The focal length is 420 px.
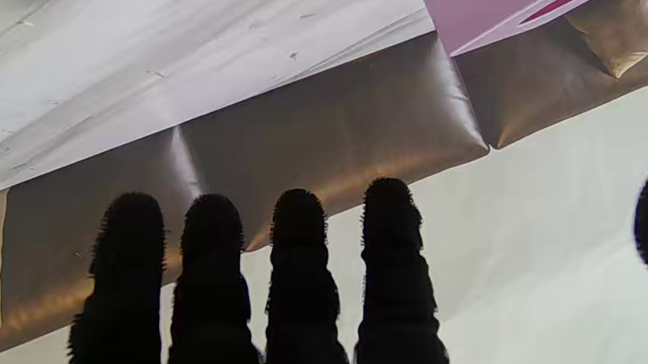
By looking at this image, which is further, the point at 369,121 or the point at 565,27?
the point at 565,27

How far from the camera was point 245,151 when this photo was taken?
1.712 feet

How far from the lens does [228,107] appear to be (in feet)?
1.718

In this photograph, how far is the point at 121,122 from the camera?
39.4 cm

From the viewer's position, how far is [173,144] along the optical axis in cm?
50.1

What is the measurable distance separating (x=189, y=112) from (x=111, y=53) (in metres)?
0.220

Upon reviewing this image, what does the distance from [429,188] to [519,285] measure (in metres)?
0.184

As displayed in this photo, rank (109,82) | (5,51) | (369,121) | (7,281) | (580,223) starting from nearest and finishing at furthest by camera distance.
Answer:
(5,51) → (109,82) → (7,281) → (369,121) → (580,223)

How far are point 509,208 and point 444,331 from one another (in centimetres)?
19.6

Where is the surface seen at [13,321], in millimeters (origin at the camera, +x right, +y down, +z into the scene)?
(-342, 154, 431)

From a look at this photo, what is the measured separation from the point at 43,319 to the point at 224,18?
0.396 m

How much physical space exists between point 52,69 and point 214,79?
16.7cm

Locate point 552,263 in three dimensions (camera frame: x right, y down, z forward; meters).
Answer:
(0.321, 0.115, 0.616)

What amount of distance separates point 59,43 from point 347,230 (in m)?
0.395

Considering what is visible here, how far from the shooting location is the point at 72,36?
0.211 meters

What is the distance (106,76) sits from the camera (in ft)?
0.912

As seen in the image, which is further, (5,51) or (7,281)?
(7,281)

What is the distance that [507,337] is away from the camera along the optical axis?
0.581 m

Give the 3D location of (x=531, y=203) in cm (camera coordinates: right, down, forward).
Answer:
(29.4, 3.1, 62.2)

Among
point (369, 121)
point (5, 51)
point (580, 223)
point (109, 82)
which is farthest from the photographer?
point (580, 223)

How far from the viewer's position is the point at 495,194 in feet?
1.995

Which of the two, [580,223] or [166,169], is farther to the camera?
[580,223]

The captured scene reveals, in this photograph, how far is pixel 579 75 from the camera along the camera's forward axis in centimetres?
67.6
